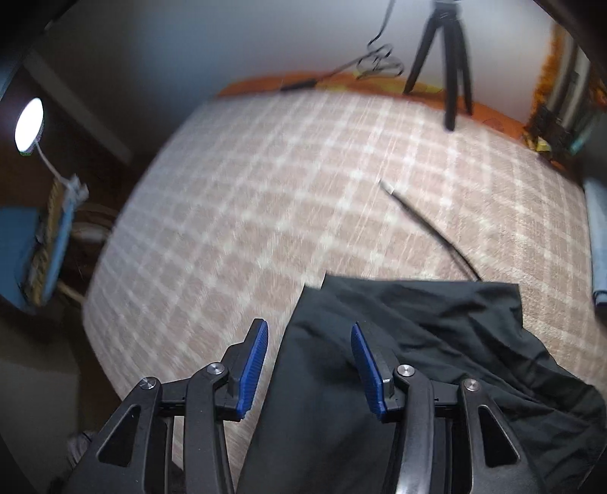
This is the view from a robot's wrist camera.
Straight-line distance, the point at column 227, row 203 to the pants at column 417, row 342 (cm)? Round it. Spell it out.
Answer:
twenty centimetres
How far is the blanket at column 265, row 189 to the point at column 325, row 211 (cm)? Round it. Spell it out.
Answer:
six centimetres
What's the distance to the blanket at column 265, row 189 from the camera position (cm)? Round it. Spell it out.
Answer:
twenty-one centimetres
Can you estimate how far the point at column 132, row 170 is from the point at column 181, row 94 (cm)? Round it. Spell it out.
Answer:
eighty-four centimetres
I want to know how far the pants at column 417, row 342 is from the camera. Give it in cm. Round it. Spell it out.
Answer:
fifteen centimetres
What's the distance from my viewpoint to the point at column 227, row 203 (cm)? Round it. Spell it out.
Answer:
twenty-one centimetres
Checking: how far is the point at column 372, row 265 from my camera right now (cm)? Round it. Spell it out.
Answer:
seventeen centimetres
